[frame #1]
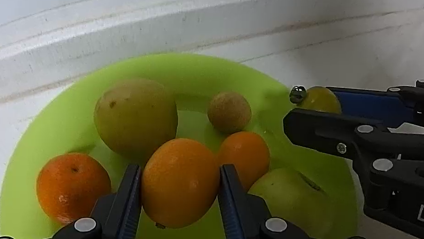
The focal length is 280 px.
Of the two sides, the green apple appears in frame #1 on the right.
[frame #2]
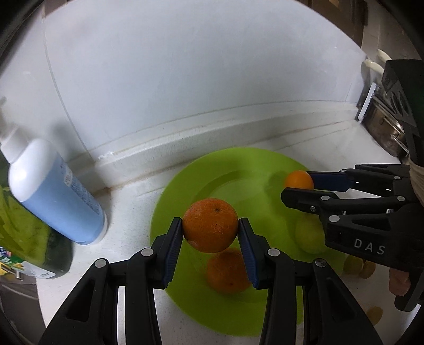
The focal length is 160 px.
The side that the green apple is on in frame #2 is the right.
